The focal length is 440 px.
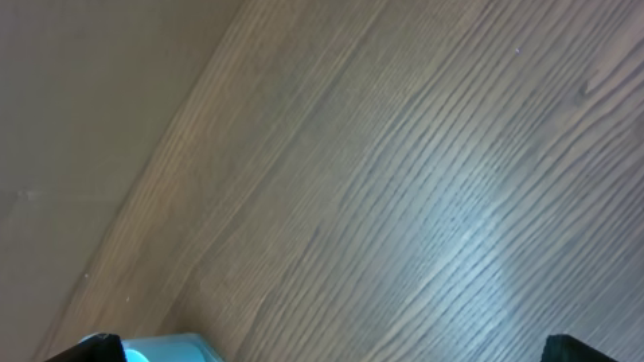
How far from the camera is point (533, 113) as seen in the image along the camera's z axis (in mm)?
379

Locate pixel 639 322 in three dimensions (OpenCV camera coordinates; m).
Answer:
(0.245, 0.109, 0.327)

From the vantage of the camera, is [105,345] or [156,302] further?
[156,302]

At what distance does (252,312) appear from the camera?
1.580 ft

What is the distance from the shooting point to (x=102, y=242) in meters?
0.60

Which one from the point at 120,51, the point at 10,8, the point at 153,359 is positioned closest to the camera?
the point at 10,8

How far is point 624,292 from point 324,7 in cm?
39.2

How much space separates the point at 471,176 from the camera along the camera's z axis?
396 millimetres

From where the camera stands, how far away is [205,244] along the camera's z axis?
0.52 m

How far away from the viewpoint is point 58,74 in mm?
437

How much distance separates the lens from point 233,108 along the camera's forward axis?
0.53 meters

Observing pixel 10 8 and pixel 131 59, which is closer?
pixel 10 8

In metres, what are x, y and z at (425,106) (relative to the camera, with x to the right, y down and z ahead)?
(0.099, -0.071, 0.422)

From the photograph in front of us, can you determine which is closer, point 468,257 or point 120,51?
point 468,257

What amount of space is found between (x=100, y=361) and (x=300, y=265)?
38.0 cm

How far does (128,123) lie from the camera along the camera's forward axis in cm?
52.7

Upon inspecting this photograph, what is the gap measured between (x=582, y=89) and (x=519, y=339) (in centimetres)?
21.7

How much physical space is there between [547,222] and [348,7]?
0.960 feet

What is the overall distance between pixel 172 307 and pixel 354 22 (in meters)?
0.40

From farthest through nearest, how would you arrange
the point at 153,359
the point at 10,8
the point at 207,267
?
the point at 207,267 > the point at 153,359 > the point at 10,8

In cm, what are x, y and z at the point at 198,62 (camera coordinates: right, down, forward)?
(-15.3, -14.6, 54.8)

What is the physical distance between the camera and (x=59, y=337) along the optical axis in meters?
0.62

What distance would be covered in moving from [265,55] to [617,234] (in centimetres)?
39.3
